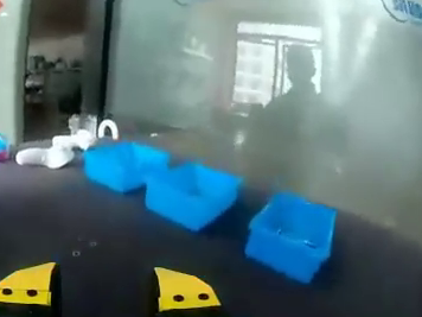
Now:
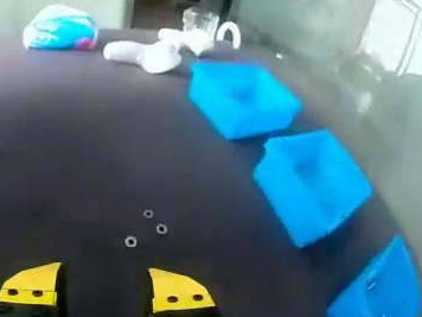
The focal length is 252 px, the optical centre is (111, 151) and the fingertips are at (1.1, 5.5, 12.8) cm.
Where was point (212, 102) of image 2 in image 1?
[105, 173]
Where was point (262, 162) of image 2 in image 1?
[149, 193]
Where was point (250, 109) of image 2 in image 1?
[133, 169]
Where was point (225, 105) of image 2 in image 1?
[115, 171]
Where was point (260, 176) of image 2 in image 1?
[151, 204]
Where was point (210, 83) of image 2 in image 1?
[100, 160]
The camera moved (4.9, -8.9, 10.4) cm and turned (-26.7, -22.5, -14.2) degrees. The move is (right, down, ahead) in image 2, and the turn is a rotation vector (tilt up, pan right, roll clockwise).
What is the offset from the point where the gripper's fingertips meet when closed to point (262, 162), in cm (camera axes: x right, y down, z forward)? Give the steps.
In image 1: (149, 193)
Lens distortion: large, but it mostly cancels out here
Corrected for the turn = (149, 193) rotated by (26.7, 22.5, 14.2) degrees = (268, 94)
Shift in y = 94 - 162 = -68 px
Pixels from centre = 94 - 151 = -57 px
Depth = (focal length · move down - pixels from centre · move ahead) / shift = (252 · (-8.9) - (-57) · 10.4) / (-68) = (-2242.8 - (-592.8)) / (-68) = -1650 / (-68) = 24.3 cm
Right of the camera ≈ 16.7 cm
Down from the camera ≈ 1.2 cm
Offset = (right, down, depth) - fingertips = (16.7, 1.2, 24.3) - (1.1, 5.5, 12.8) = (15.6, -4.3, 11.5) cm
Would the fingertips close on that exact spot? no
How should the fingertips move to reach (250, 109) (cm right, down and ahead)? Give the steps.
In image 1: (133, 169)
Lens distortion: too large to triangulate
Depth ≈ 28.1 cm
Right of the camera ≈ 17.6 cm
Down from the camera ≈ -5.3 cm
Offset = (right, down, depth) - fingertips = (17.6, -5.3, 28.1) - (1.1, 5.5, 12.8) = (16.5, -10.8, 15.3) cm
Would the fingertips close on that exact spot? no
